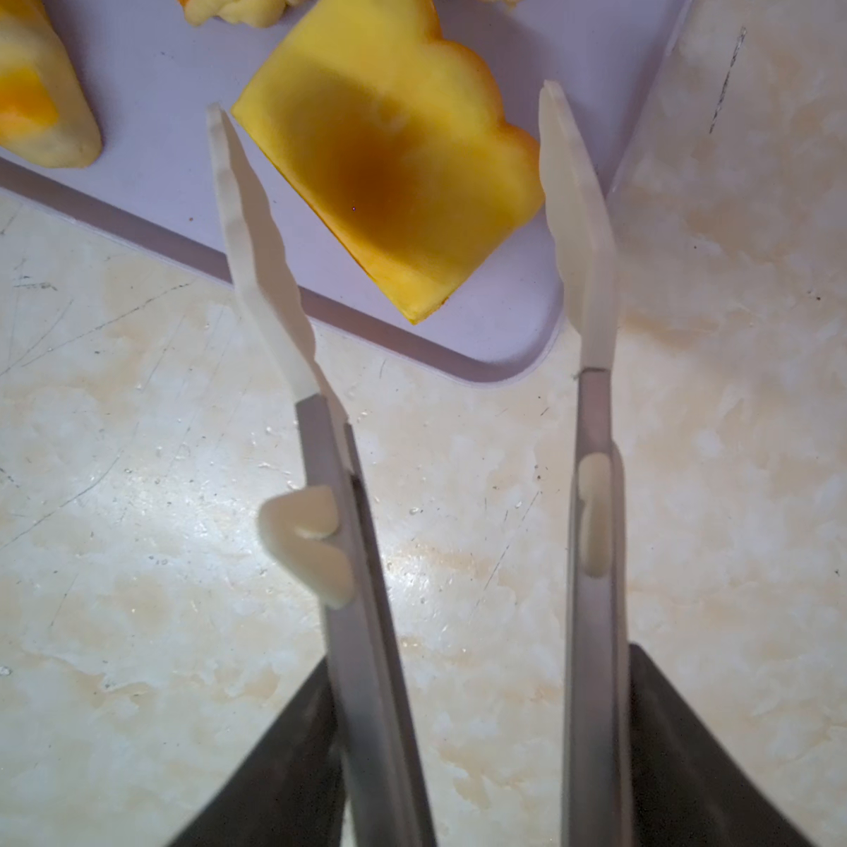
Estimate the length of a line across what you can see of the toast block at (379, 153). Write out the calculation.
True size ≈ 8.0 cm
Opposite edges: (313, 211), (486, 63)
Apparent size = sqrt((486 - 313)^2 + (211 - 63)^2) = 228 px
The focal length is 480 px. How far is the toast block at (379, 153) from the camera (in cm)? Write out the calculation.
Depth = focal length * true size / apparent size = 480 * 8.0 / 228 = 16.8 cm
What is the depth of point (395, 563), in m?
0.25
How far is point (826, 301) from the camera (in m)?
0.24
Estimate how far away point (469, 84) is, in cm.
16.9
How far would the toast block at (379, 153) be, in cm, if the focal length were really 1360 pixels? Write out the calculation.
Depth = focal length * true size / apparent size = 1360 * 8.0 / 228 = 47.7 cm
